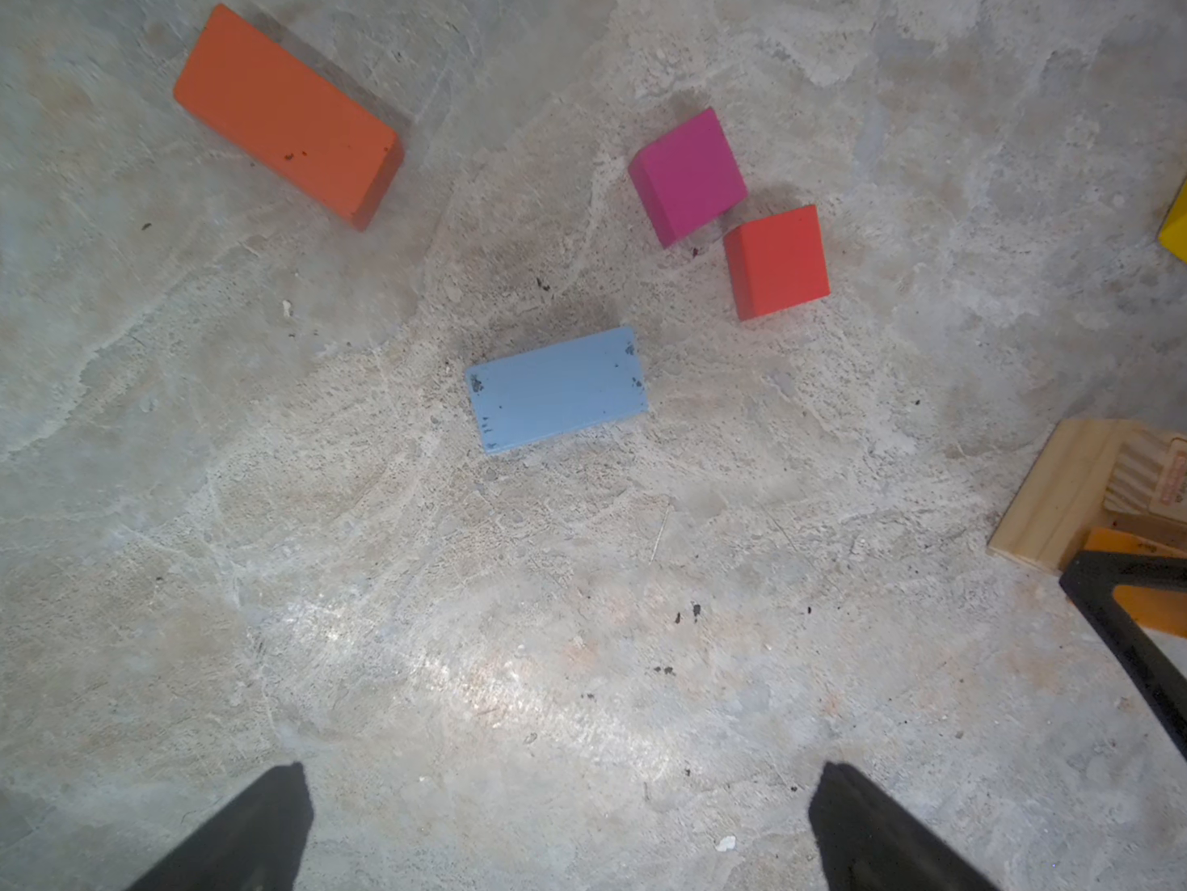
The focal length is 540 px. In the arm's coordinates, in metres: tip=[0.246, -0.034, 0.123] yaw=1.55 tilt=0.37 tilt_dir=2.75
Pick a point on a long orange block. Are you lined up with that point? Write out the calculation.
Long orange block: at (288, 117)
Where the gripper would land: (513, 581)
Error right in the picture ≈ -0.069 m
Error up in the picture ≈ 0.146 m
Picture right, in the arm's axes = (cos(yaw), sin(yaw)) = (cos(1.55), sin(1.55)) = (0.021, 1.000)
Picture up, in the arm's axes = (-sin(yaw), cos(yaw)) = (-1.000, 0.021)
Move = error right * picture right + error up * picture up = -0.069 * (0.021, 1.000) + 0.146 * (-1.000, 0.021) = (-0.147, -0.066) m
Goal = tip + move = (0.246, -0.034) + (-0.147, -0.066) = (0.099, -0.100) m
Distance to move = sqrt((-0.147)^2 + (-0.066)^2) = 0.161 m
Lined up (within 0.02 m)? 0.161 >= 0.02, so no
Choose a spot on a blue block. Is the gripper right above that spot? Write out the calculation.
Blue block: at (558, 390)
Where the gripper would land: (513, 581)
Error right in the picture ≈ 0.015 m
Error up in the picture ≈ 0.067 m
Picture right, in the arm's axes = (cos(yaw), sin(yaw)) = (cos(1.55), sin(1.55)) = (0.021, 1.000)
Picture up, in the arm's axes = (-sin(yaw), cos(yaw)) = (-1.000, 0.021)
Move = error right * picture right + error up * picture up = 0.015 * (0.021, 1.000) + 0.067 * (-1.000, 0.021) = (-0.067, 0.016) m
Goal = tip + move = (0.246, -0.034) + (-0.067, 0.016) = (0.179, -0.018) m
Distance to move = sqrt((-0.067)^2 + 0.016^2) = 0.069 m
Lined up (within 0.02 m)? 0.069 >= 0.02, so no
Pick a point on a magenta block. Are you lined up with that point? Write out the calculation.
Magenta block: at (690, 176)
Where the gripper would land: (513, 581)
Error right in the picture ≈ 0.059 m
Error up in the picture ≈ 0.135 m
Picture right, in the arm's axes = (cos(yaw), sin(yaw)) = (cos(1.55), sin(1.55)) = (0.021, 1.000)
Picture up, in the arm's axes = (-sin(yaw), cos(yaw)) = (-1.000, 0.021)
Move = error right * picture right + error up * picture up = 0.059 * (0.021, 1.000) + 0.135 * (-1.000, 0.021) = (-0.134, 0.062) m
Goal = tip + move = (0.246, -0.034) + (-0.134, 0.062) = (0.112, 0.028) m
Distance to move = sqrt((-0.134)^2 + 0.062^2) = 0.148 m
Lined up (within 0.02 m)? 0.148 >= 0.02, so no
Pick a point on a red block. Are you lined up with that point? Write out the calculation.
Red block: at (779, 259)
Where the gripper would land: (513, 581)
Error right in the picture ≈ 0.094 m
Error up in the picture ≈ 0.111 m
Picture right, in the arm's axes = (cos(yaw), sin(yaw)) = (cos(1.55), sin(1.55)) = (0.021, 1.000)
Picture up, in the arm's axes = (-sin(yaw), cos(yaw)) = (-1.000, 0.021)
Move = error right * picture right + error up * picture up = 0.094 * (0.021, 1.000) + 0.111 * (-1.000, 0.021) = (-0.109, 0.096) m
Goal = tip + move = (0.246, -0.034) + (-0.109, 0.096) = (0.137, 0.062) m
Distance to move = sqrt((-0.109)^2 + 0.096^2) = 0.145 m
Lined up (within 0.02 m)? 0.145 >= 0.02, so no
